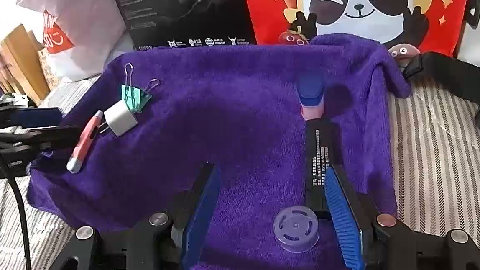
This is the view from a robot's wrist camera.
which nearer the blue cap at <310, 83> or the pink utility knife at <89, 134>: the blue cap
estimated width of the blue cap at <310, 83>: 2.1 cm
the purple towel at <224, 105> observed depth: 24.7 cm
